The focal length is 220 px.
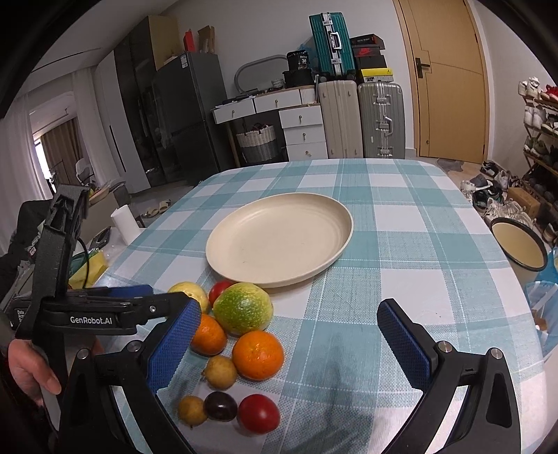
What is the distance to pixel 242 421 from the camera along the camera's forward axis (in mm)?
108

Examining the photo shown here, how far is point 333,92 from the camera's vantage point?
5.056 feet

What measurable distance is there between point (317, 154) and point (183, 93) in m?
1.713

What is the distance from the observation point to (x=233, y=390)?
14.7cm

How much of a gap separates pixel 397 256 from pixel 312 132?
1.914 metres

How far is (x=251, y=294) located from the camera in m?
0.184

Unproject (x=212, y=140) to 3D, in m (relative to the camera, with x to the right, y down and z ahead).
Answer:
(-0.880, -1.161, 2.147)

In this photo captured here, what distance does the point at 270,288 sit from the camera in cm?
24.0

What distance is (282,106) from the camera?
1780 millimetres

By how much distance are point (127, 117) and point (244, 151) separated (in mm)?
2152

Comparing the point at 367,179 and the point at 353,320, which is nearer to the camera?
the point at 353,320

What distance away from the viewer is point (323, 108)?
1.660 metres

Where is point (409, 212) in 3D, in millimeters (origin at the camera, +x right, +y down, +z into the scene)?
(199, -48, 314)

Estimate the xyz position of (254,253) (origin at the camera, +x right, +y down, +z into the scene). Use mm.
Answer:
(-48, 16, 294)

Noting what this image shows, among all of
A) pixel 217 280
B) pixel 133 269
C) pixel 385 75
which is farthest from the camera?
pixel 385 75

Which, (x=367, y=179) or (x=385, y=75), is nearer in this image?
(x=367, y=179)

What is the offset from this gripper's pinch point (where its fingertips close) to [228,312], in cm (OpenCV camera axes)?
(-5.4, 2.5, 4.6)

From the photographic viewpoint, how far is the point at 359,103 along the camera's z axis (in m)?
1.549

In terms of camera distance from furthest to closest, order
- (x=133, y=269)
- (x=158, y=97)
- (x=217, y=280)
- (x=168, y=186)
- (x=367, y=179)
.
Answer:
(x=168, y=186)
(x=158, y=97)
(x=367, y=179)
(x=133, y=269)
(x=217, y=280)

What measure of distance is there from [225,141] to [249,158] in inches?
20.27

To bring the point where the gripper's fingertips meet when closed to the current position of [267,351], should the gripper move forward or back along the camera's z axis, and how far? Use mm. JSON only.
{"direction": "forward", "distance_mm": 21}

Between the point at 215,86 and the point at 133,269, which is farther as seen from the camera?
the point at 215,86

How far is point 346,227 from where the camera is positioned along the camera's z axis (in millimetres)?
282

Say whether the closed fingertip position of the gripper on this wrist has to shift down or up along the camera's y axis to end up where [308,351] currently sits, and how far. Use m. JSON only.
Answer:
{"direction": "down", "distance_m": 0.059}

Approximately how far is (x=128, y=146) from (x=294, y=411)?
12.212 feet

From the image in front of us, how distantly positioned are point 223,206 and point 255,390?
399 millimetres

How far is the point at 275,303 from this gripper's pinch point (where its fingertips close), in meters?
0.099
